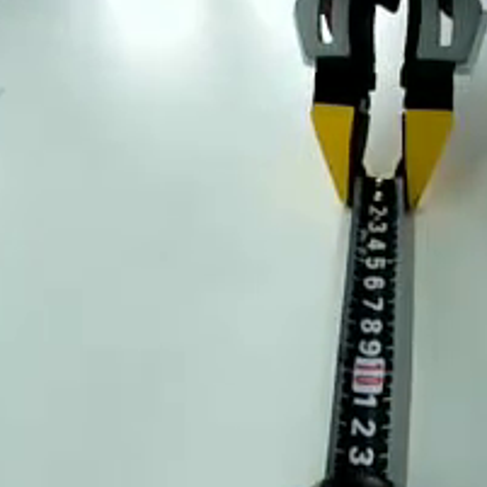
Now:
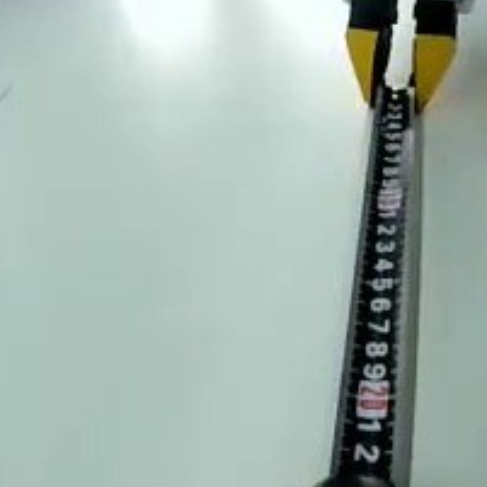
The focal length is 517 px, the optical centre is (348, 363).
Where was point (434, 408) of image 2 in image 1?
[427, 409]
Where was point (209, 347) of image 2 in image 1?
[201, 352]
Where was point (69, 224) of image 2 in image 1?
[60, 230]
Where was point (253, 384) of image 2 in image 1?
[245, 388]
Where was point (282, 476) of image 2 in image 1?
[279, 478]
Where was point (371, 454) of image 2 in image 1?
[367, 456]
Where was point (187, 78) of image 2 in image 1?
[176, 80]
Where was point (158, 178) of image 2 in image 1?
[148, 182]
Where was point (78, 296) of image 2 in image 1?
[71, 303]
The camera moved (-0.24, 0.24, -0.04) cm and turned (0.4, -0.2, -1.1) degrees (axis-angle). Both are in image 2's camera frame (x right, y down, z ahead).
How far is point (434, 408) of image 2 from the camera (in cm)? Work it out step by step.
Match in image 1: (427, 409)
Lens distortion: small
Corrected for the turn = (427, 409) rotated by (-0.4, 0.2, 1.1) degrees = (428, 414)
Shift in x = 428 - 434 = -6 px, too small to triangulate
Depth by eye ~ 18.8 cm
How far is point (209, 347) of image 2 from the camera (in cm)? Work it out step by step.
Match in image 1: (201, 352)
Lens distortion: small
Corrected for the turn = (201, 352) rotated by (-0.4, 0.2, 1.1) degrees = (203, 353)
Shift in x = 203 - 209 = -6 px, too small to triangulate
Depth by eye ~ 20.8 cm
